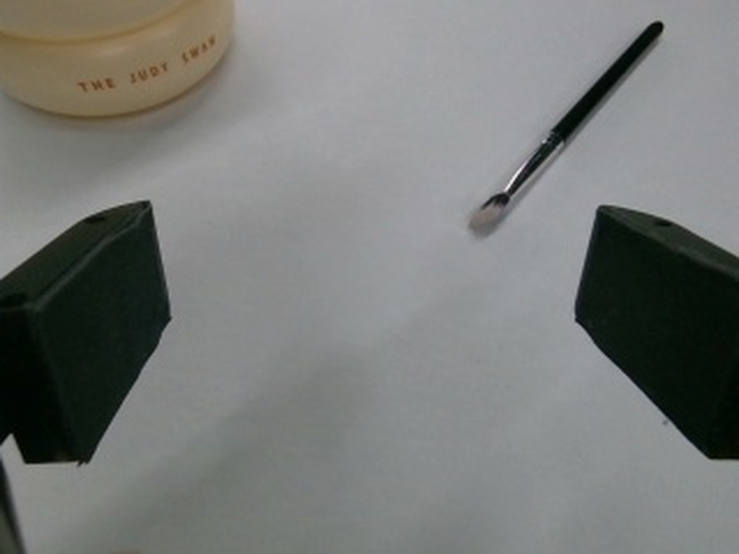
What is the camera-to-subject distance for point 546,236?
17.7 cm

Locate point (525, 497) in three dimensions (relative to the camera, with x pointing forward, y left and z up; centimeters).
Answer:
(13.2, -4.0, -5.7)

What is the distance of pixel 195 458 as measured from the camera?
129mm

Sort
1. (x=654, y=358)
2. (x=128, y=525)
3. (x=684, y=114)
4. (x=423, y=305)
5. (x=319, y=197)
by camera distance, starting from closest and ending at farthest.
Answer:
(x=654, y=358)
(x=128, y=525)
(x=423, y=305)
(x=319, y=197)
(x=684, y=114)

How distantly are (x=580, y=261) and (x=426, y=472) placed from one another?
89 millimetres

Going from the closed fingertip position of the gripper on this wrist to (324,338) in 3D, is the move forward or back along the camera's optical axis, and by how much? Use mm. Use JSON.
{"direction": "forward", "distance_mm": 43}

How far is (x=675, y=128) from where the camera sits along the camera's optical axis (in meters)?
0.210

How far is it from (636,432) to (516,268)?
0.193 ft

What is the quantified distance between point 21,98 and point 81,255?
153 millimetres

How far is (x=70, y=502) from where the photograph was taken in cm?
12.1

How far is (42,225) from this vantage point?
164 millimetres

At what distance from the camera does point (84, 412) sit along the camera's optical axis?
0.071m

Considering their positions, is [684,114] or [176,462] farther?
[684,114]

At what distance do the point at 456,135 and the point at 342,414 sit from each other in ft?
0.393

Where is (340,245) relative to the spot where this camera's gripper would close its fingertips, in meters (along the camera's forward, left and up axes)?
(0.060, 0.009, 0.006)

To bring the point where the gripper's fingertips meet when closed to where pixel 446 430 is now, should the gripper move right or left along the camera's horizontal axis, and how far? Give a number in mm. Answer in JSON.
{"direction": "right", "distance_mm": 22}

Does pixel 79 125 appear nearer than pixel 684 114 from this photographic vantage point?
Yes

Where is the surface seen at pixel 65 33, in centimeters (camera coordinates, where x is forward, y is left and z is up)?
(15.5, 9.8, 7.8)

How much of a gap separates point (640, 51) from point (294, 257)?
185 mm

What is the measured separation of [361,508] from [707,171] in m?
0.180

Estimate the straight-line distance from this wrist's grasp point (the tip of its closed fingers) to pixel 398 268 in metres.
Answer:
0.058

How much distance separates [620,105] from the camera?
0.707ft

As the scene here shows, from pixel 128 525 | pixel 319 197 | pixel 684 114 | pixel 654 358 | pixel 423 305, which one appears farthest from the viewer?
pixel 684 114

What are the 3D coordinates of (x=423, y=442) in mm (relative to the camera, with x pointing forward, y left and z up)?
(137, -15, -45)

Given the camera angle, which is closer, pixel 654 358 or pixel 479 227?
pixel 654 358

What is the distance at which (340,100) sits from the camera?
20.6 centimetres

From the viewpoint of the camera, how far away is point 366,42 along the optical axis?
8.97 inches
